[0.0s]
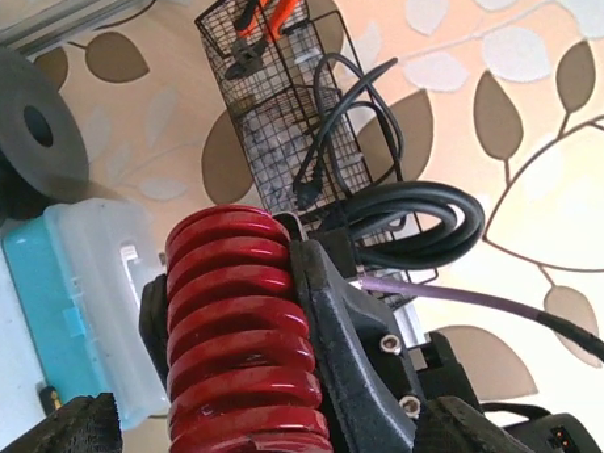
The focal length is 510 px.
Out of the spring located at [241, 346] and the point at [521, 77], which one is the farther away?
the point at [521, 77]
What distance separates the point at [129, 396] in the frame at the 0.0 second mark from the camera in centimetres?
about 54.9 centimetres
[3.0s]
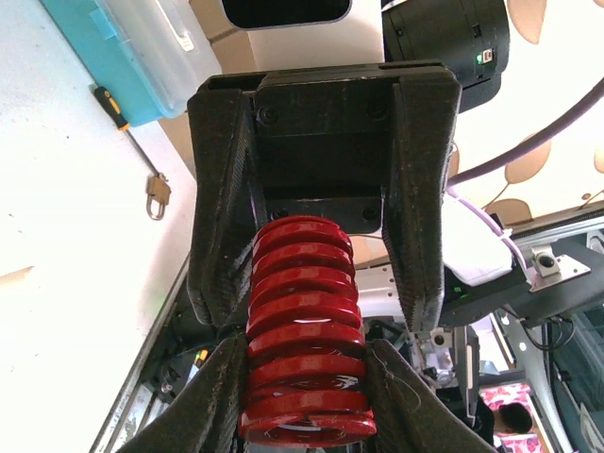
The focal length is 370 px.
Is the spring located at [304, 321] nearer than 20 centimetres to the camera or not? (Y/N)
Y
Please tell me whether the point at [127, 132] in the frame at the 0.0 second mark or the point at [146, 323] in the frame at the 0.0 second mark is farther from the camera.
the point at [127, 132] in the frame at the 0.0 second mark
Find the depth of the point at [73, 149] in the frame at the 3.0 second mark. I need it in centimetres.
about 43.7 centimetres
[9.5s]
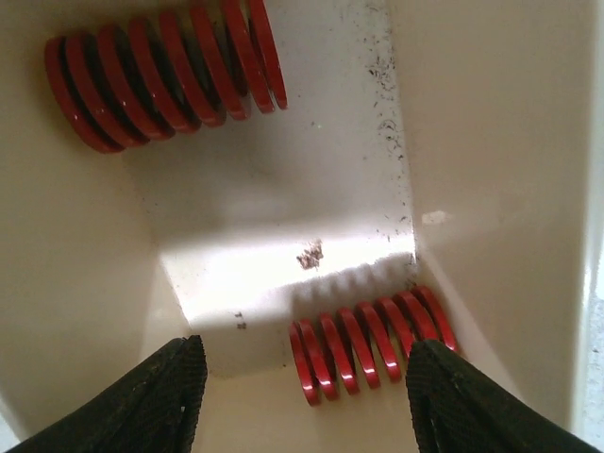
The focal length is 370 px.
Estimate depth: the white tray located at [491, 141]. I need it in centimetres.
about 7.9 centimetres
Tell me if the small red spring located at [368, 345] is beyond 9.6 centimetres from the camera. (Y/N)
Y
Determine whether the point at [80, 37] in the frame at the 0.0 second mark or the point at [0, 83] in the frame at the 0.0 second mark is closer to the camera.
the point at [0, 83] in the frame at the 0.0 second mark
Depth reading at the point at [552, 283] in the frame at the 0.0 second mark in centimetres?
about 63.8 centimetres
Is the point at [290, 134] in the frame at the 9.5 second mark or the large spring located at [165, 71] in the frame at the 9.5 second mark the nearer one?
the large spring located at [165, 71] in the frame at the 9.5 second mark
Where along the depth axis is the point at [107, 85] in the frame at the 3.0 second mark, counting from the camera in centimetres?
about 50.3 centimetres
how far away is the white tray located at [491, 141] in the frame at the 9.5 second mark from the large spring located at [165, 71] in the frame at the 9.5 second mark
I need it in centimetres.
about 8.6 centimetres
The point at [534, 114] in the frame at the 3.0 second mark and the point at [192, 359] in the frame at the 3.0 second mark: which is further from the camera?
the point at [534, 114] in the frame at the 3.0 second mark
